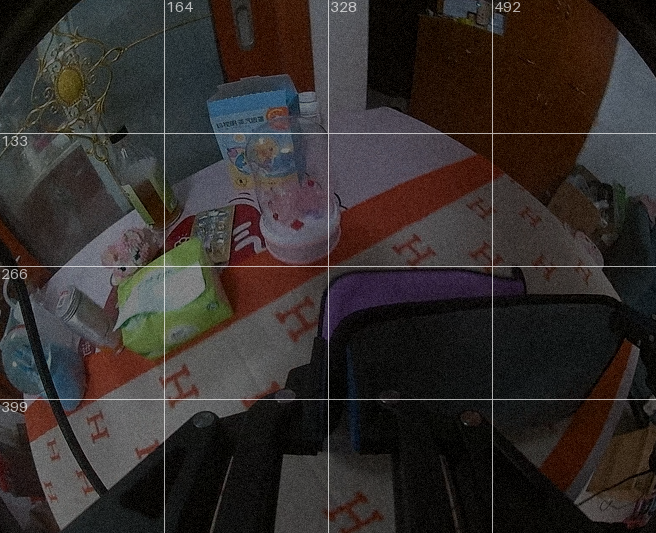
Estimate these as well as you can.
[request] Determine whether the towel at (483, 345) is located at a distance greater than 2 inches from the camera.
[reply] Yes
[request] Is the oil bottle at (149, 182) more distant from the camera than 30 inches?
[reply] No
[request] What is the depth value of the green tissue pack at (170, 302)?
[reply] Approx. 9.6 inches
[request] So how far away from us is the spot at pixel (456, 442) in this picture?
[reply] Approx. 2.2 inches
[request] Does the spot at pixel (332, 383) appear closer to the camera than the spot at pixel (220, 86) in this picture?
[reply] Yes
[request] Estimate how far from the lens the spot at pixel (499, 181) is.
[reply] Approx. 17.7 inches
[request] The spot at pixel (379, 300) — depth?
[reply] Approx. 12.0 inches
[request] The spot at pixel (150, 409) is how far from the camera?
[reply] Approx. 9.3 inches
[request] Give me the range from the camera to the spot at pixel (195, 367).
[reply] Approx. 10.6 inches
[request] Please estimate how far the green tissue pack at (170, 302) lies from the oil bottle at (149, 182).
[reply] Approx. 8.7 inches
